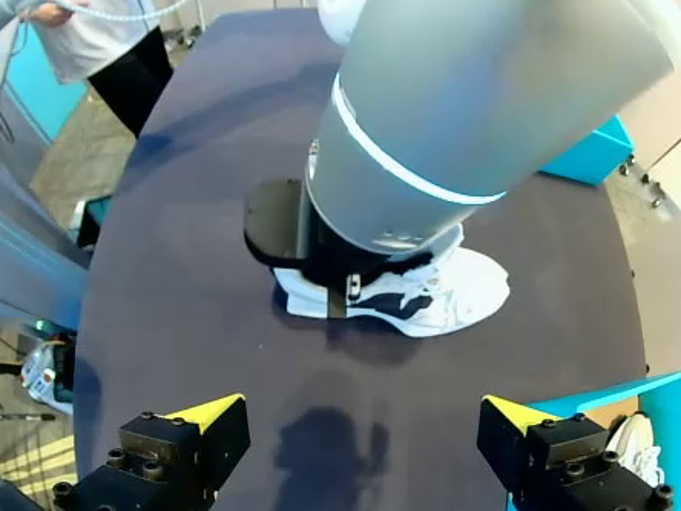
Depth estimate for the spot at 358,234, please.
[1] 4 cm
[2] 35 cm
[3] 8 cm
[4] 17 cm
Answer: 4
In this picture, how far from the camera is the spot at 468,433?
[1] 16 cm
[2] 34 cm
[3] 24 cm
[4] 50 cm
Answer: 2
Report the point-to-point distance between the spot at 264,384 and the spot at 427,260.
[1] 16 cm
[2] 24 cm
Answer: 2
What's the z-distance of the spot at 259,235 from the camera?
[1] 45 cm
[2] 23 cm
Answer: 2
